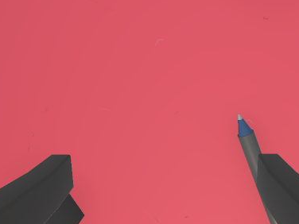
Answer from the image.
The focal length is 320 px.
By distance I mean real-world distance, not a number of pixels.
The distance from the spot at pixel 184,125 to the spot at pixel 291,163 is 0.10 m.
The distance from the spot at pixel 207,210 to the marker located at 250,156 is 0.08 m.
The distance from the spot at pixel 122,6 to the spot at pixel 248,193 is 0.21 m.
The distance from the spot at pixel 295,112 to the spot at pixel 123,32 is 0.16 m.
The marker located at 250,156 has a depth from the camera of 0.28 m.
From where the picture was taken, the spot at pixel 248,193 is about 0.30 m away.
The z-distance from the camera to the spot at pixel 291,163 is 0.28 m.
